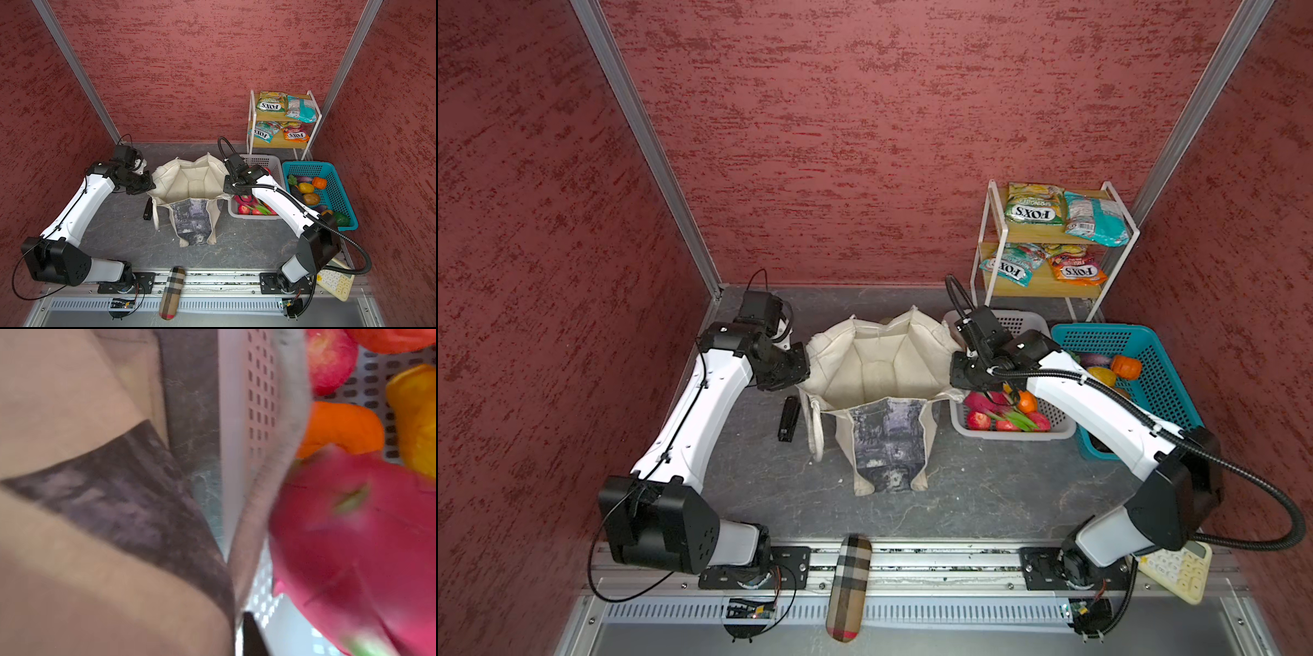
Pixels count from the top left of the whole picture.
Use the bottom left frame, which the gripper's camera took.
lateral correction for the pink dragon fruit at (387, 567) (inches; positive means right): 2.5
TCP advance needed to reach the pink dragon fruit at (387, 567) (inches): 0.6
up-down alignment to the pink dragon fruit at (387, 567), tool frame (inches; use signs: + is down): -0.5
